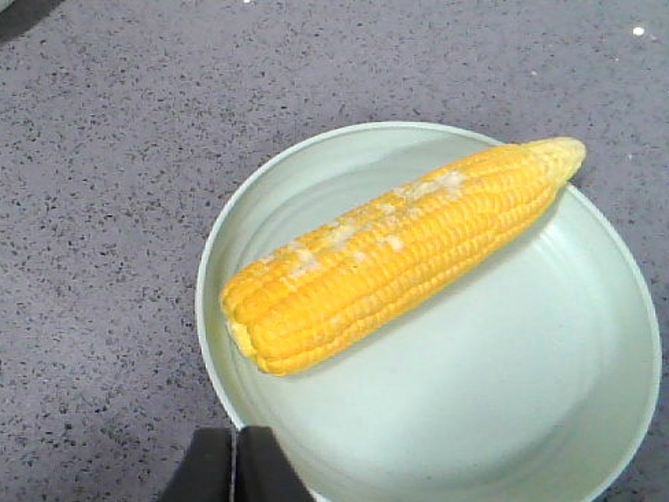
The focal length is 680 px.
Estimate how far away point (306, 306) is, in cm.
26.4
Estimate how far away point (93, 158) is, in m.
0.341
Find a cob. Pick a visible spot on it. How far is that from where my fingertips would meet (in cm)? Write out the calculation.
Where the fingertips would meet: pixel (238, 476), depth ≈ 12.0 cm
Cob: pixel (307, 301), depth ≈ 26.5 cm
Forward = object depth - fingertip depth = 26.5 - 12.0 = 14.5 cm
Right of the fingertips ≈ 2.7 cm
Down from the fingertips ≈ -3.2 cm
Total distance = √(forward² + right² + down²) = √(14.5² + 2.7² + (-3.2)²) = 15.1 cm
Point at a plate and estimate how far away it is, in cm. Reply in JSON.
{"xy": [472, 424], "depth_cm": 28.5}
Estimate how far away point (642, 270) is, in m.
0.325
